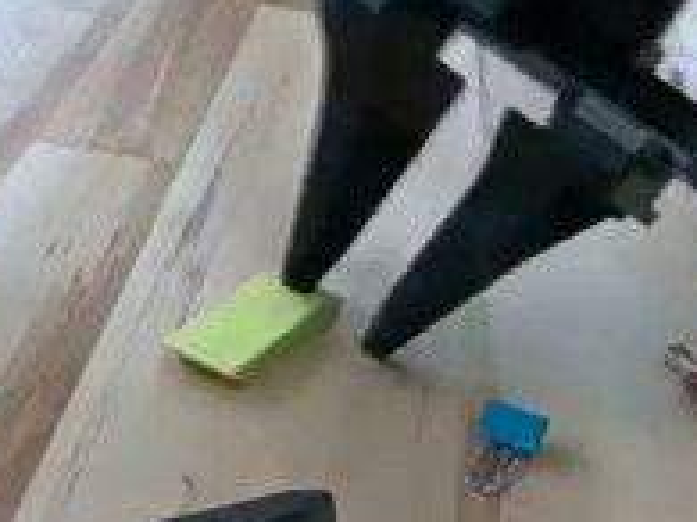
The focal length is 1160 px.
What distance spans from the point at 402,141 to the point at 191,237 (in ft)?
0.262

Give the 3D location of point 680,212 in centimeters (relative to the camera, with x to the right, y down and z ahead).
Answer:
(11.7, -1.8, 39.8)

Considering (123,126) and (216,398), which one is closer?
(216,398)

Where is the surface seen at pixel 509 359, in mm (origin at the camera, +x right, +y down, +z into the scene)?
(44, 27, 315)

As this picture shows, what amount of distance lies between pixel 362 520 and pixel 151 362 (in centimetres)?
7.4

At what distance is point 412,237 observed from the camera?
36.5cm

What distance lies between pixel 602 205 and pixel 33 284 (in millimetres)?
150

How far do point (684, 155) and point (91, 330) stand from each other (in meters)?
0.155

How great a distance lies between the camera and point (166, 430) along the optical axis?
280 mm

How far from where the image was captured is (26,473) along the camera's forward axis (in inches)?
10.41

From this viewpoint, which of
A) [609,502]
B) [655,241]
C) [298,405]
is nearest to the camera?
[609,502]

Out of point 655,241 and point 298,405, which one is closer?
point 298,405

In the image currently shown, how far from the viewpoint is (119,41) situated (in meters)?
0.467

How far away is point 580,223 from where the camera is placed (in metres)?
0.292

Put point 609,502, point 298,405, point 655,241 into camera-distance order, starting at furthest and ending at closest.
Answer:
point 655,241
point 298,405
point 609,502

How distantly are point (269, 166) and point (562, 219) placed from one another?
0.132 m

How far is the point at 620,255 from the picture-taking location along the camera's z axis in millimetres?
369

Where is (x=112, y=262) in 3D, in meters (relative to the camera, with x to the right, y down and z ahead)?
(-0.062, 0.001, 0.337)

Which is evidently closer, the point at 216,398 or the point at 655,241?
the point at 216,398

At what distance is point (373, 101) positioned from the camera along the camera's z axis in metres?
0.291

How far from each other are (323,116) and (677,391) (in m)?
0.119

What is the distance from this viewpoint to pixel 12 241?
342 mm

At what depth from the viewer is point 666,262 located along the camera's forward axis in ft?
1.206
